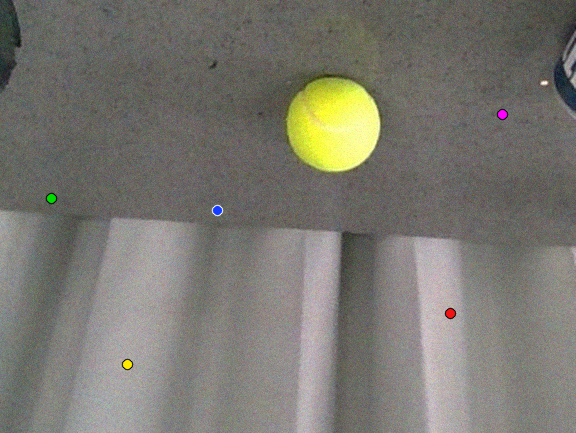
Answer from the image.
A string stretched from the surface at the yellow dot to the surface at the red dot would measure 31 centimetres.
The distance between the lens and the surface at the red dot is 66 centimetres.
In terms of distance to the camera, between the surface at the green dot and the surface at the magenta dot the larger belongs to the surface at the green dot.
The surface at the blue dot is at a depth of 69 centimetres.
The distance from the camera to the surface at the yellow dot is 63 centimetres.
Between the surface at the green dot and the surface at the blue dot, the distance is 16 centimetres.
